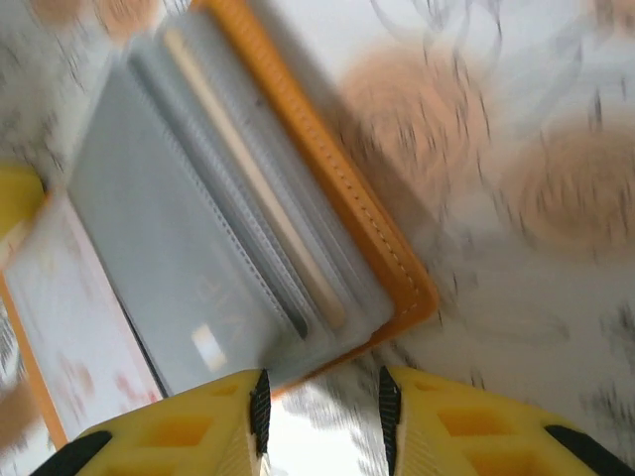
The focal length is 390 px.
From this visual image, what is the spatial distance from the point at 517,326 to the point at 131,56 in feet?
0.41

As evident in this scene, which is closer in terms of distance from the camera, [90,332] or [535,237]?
[535,237]

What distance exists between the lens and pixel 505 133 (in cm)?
8.1

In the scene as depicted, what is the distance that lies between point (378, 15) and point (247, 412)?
92 mm

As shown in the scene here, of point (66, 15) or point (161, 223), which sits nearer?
point (161, 223)

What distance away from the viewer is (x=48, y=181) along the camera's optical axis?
0.509 ft

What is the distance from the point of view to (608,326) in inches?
2.97

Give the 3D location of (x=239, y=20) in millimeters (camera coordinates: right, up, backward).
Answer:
(-22, 58, -103)

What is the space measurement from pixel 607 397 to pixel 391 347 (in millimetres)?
44

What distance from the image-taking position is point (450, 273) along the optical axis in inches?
3.47

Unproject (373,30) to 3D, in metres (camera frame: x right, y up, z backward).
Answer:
(0.013, 0.050, -0.092)

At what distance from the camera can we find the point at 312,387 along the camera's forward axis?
107 mm

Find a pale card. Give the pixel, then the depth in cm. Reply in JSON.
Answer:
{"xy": [69, 317], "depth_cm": 14.2}

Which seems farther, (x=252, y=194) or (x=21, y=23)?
(x=21, y=23)

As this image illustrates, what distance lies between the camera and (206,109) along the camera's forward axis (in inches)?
3.94

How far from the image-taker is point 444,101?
8.6 centimetres

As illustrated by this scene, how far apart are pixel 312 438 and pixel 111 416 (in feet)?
0.26

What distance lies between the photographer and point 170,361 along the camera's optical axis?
4.63 inches
